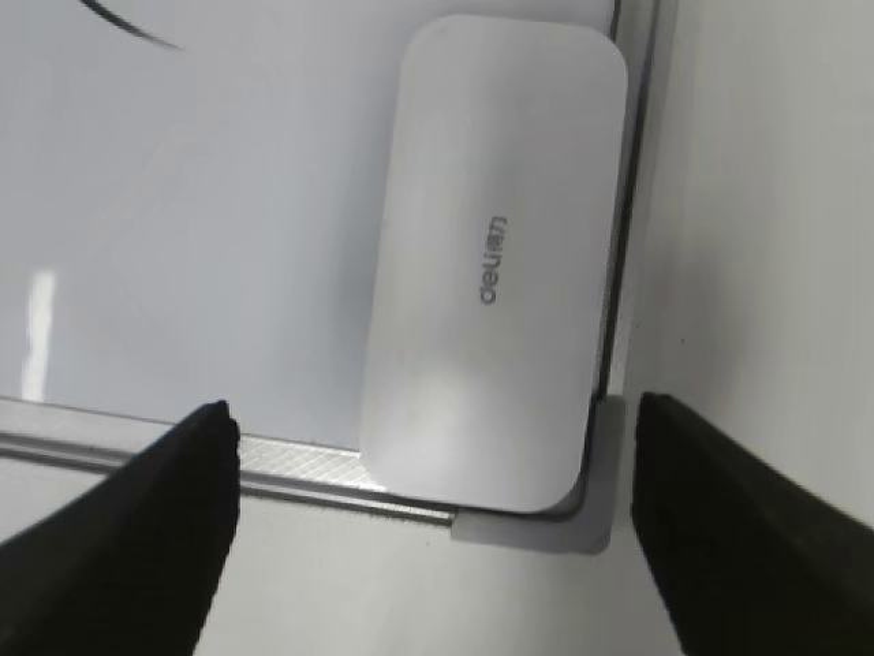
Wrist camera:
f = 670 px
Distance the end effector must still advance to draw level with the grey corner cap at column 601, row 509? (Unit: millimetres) The forward offset of the grey corner cap at column 601, row 509 from the gripper's fingertips along the gripper's pointing direction is 57 millimetres.
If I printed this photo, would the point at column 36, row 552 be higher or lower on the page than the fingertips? The point at column 36, row 552 is lower in the photo.
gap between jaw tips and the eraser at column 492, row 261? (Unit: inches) Measured from the fingertips, the eraser at column 492, row 261 is 3.1 inches away.
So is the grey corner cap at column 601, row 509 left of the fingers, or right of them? With the gripper as reference, the grey corner cap at column 601, row 509 sits to the right.
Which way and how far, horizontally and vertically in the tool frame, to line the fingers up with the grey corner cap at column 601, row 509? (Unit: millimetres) To center the grey corner cap at column 601, row 509 on the tool axis, the gripper moves 51 millimetres right and 67 millimetres down.
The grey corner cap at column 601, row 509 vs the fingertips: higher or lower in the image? The grey corner cap at column 601, row 509 is lower in the image.
